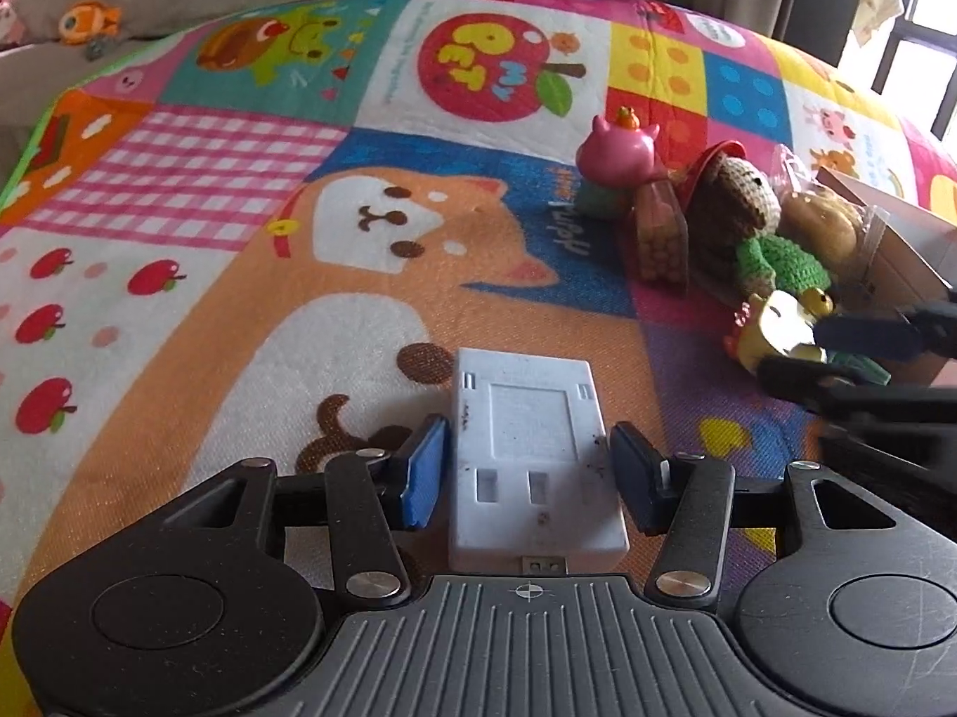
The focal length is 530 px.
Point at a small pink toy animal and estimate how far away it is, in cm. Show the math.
Location: (617, 156)
Opposite edges: (576, 152), (654, 146)
Size in pixels = √((654 - 576)² + (152 - 146)²) = 78 px
Actual size ≈ 4.8 cm
Depth = focal length · actual size / size in pixels = 530 · 4.8 / 78 = 32.6 cm
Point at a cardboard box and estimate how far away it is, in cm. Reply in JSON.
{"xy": [918, 270], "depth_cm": 24.2}
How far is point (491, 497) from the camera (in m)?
0.12
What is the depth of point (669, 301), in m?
0.27
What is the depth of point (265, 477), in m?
0.08
